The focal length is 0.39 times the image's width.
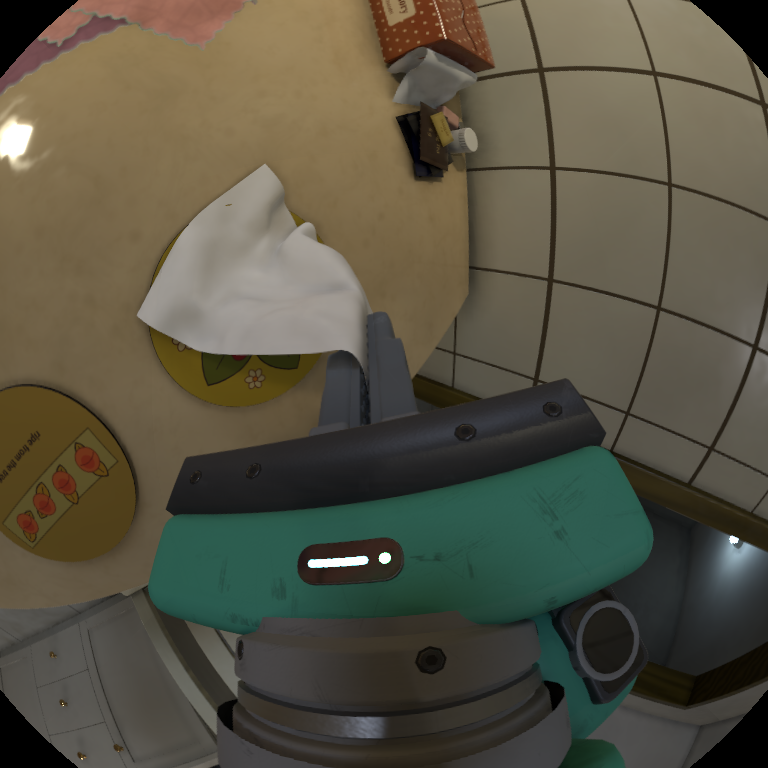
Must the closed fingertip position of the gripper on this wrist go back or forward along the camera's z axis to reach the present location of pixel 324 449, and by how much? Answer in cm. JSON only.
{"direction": "back", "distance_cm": 8.4}

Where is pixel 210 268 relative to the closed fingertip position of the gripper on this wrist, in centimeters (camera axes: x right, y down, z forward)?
(-10.0, -4.5, 0.2)

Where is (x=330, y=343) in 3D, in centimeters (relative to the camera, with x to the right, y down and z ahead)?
(-2.0, -1.5, 10.8)

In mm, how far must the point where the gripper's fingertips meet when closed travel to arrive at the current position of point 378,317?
15

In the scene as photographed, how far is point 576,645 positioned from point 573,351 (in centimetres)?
38.5

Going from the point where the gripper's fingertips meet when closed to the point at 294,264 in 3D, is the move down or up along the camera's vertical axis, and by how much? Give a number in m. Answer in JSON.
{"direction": "up", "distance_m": 0.048}

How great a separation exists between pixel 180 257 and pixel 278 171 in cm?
10.0

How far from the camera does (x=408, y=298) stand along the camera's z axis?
0.323 metres

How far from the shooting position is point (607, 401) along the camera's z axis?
327 mm

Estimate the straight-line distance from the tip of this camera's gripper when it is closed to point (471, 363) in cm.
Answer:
36.4

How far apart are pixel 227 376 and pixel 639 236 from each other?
440 mm

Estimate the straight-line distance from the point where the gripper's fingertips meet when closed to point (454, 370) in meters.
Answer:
0.387

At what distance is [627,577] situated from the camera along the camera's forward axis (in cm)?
134.5

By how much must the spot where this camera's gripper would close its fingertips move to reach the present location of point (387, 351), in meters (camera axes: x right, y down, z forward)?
(0.009, 0.014, -0.038)

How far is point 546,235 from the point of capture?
0.304 metres

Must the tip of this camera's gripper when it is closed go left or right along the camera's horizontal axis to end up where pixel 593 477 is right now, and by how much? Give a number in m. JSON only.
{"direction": "right", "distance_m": 0.046}

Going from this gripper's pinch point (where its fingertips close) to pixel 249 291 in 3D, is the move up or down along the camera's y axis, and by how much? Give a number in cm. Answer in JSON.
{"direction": "up", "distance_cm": 3.1}

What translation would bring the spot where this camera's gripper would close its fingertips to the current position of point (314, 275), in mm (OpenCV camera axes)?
(-33, -37, 13)

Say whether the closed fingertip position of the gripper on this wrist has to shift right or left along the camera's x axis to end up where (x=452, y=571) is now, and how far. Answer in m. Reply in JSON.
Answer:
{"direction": "right", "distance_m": 0.018}

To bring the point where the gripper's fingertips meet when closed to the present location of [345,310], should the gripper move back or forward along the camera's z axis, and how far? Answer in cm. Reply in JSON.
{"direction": "back", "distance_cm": 2.2}
